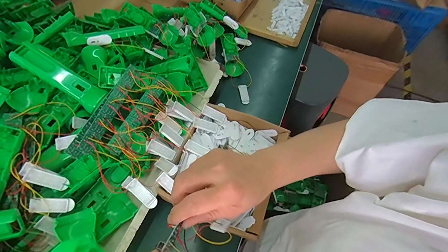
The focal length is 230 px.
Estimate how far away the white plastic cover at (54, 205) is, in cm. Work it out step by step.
Edges: (28, 205), (74, 205)
True size ≈ 7.1 cm
Size in pixels = 74 - 28 = 46 px
Distance = focal length · true size / size in pixels = 230 · 7.1 / 46 = 35.5 cm
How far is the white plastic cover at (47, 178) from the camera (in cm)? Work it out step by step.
Edges: (20, 169), (67, 188)
True size ≈ 7.9 cm
Size in pixels = √((67 - 20)² + (188 - 169)²) = 51 px
Distance = focal length · true size / size in pixels = 230 · 7.9 / 51 = 35.6 cm
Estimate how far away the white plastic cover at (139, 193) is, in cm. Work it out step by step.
Edges: (129, 181), (156, 205)
True size ≈ 6.2 cm
Size in pixels = √((156 - 129)² + (205 - 181)²) = 36 px
Distance = focal length · true size / size in pixels = 230 · 6.2 / 36 = 39.6 cm
